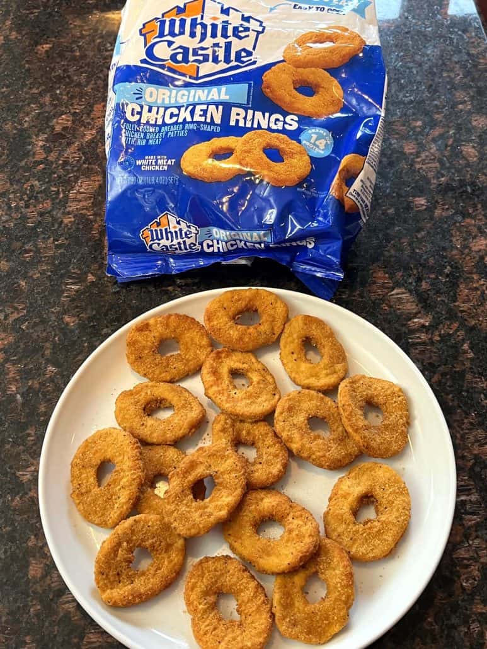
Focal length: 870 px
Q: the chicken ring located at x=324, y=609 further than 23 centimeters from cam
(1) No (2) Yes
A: (2)
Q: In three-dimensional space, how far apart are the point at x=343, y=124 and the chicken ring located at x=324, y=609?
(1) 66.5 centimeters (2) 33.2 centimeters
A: (2)
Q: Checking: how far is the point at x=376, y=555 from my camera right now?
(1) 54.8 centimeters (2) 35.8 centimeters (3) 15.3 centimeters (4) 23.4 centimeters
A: (1)
